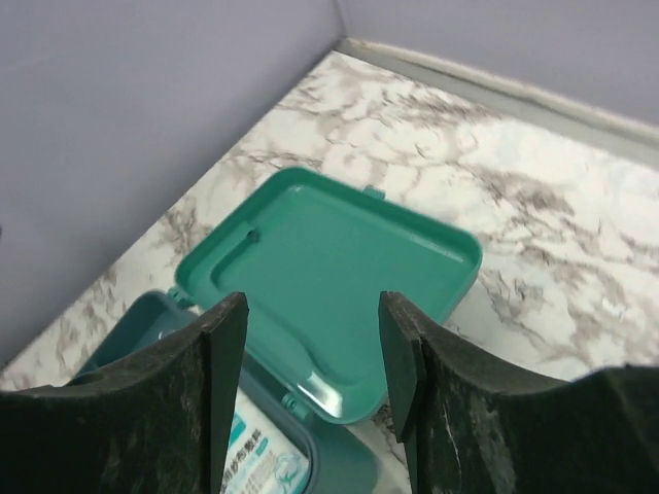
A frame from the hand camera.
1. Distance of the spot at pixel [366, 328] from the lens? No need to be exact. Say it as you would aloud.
two hundred ninety-two millimetres
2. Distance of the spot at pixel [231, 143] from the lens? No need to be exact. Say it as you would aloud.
six hundred thirty-seven millimetres
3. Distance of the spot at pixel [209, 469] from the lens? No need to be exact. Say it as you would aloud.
ninety-nine millimetres
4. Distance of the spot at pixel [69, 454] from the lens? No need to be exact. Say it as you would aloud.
fifty millimetres
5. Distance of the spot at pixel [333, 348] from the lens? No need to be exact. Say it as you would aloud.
two hundred eighty-eight millimetres
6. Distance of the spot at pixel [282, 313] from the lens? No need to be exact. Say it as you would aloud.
three hundred seventeen millimetres
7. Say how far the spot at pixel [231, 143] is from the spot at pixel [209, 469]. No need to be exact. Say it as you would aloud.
five hundred ninety-six millimetres
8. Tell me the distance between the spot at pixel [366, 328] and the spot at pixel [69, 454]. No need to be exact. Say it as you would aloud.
two hundred fifty-one millimetres
